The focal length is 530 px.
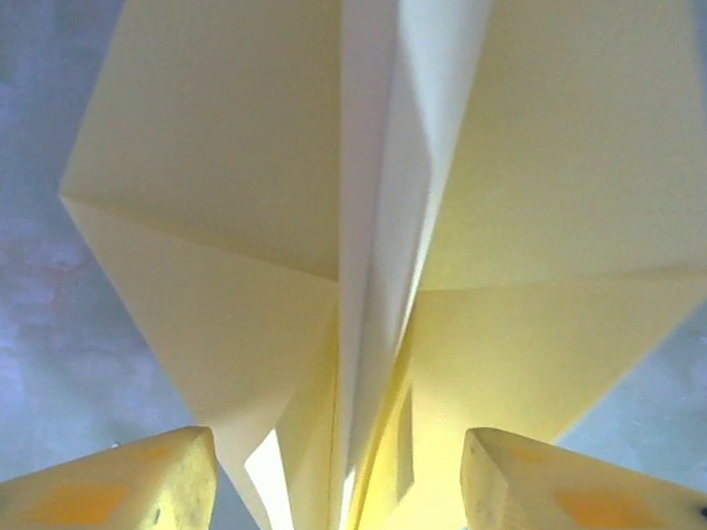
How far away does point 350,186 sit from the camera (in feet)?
0.339

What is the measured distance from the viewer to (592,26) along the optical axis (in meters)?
0.097

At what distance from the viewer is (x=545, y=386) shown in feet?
0.381

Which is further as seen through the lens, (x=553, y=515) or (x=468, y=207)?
(x=468, y=207)

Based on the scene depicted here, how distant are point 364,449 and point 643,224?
0.074 meters

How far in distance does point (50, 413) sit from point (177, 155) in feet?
0.233

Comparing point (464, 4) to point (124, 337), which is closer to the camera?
point (464, 4)

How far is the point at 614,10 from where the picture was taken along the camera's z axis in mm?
96

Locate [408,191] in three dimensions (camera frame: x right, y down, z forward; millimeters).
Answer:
(11, -14, 103)

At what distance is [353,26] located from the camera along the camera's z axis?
0.313ft

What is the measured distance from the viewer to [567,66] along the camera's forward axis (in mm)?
98

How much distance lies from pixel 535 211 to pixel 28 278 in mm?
108

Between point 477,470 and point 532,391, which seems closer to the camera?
point 477,470

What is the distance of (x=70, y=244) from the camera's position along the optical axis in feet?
0.358

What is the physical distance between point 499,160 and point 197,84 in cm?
6.0

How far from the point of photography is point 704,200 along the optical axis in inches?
4.19

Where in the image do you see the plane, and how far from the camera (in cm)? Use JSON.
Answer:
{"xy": [251, 206], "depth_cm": 10.5}

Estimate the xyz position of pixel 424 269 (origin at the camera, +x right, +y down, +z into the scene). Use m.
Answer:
(0.014, 0.001, 0.108)
